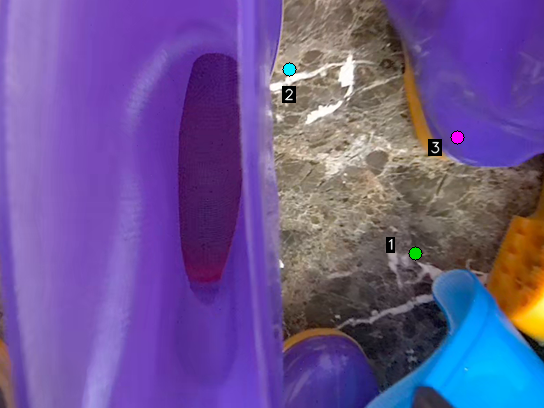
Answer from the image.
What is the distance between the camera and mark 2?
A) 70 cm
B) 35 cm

B)

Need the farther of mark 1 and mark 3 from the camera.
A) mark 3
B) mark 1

B)

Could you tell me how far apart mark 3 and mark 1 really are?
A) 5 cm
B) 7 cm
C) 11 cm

C)

